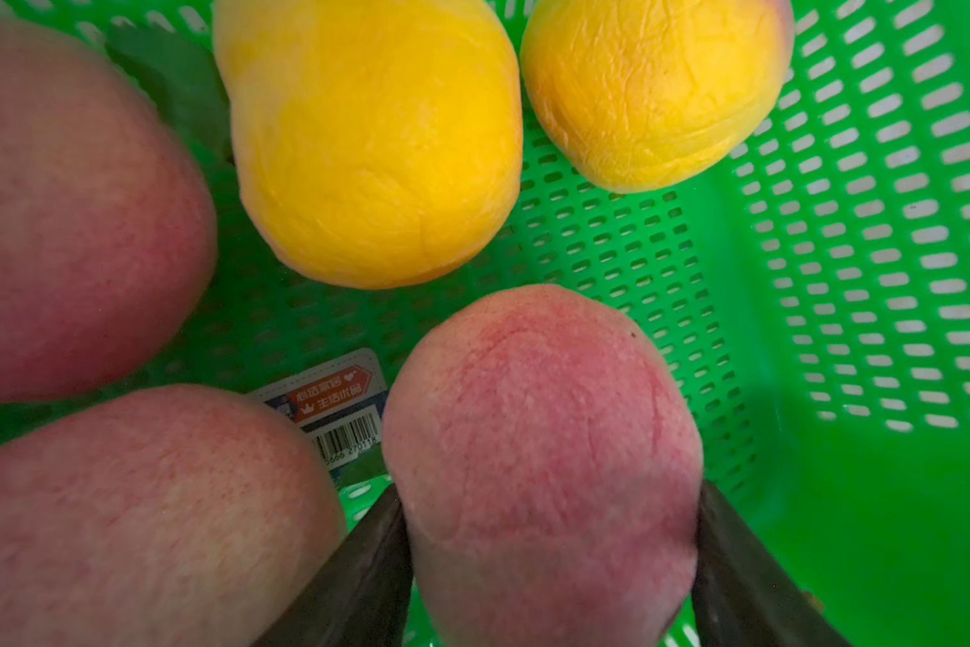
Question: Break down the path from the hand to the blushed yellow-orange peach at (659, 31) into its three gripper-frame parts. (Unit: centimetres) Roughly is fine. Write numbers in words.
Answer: three centimetres to the right, then nine centimetres up, then five centimetres forward

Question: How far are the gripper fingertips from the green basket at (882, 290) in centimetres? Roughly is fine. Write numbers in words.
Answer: thirteen centimetres

